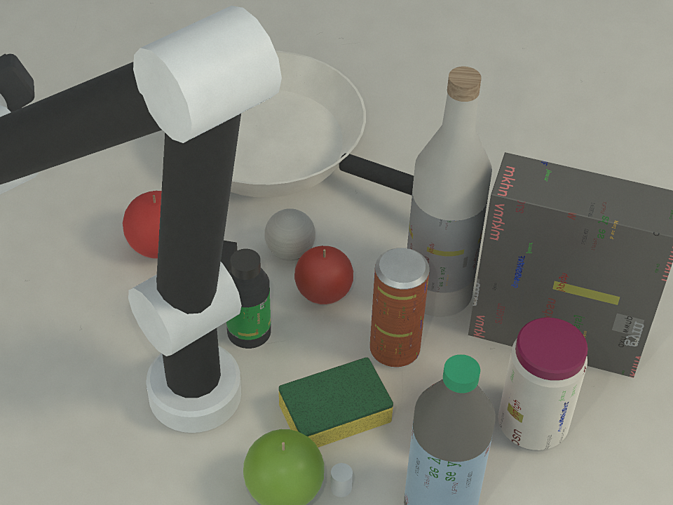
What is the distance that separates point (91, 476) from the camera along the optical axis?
117.4 centimetres

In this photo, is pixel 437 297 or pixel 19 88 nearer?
pixel 19 88

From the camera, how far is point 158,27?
5.379 ft

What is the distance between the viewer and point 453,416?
101.9 centimetres

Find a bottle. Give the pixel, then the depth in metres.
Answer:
[451,198], 1.181 metres

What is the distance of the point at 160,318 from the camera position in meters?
1.08

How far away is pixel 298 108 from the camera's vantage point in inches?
60.24

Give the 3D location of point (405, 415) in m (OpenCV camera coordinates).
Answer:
(0.069, 0.164, 1.228)

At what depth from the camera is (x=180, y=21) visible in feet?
5.41

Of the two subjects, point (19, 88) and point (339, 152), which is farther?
point (339, 152)

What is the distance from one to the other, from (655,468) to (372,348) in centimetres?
30.4

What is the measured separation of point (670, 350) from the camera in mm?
1291

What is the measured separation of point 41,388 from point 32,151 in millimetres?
344

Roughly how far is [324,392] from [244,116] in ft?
1.47

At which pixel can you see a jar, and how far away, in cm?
(542, 383), 112.0 cm

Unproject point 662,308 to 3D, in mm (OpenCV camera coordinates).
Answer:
(355, 61, 1329)

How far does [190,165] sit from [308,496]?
0.37 m

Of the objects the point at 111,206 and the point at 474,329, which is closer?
the point at 474,329

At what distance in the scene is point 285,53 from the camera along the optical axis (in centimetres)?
153.8
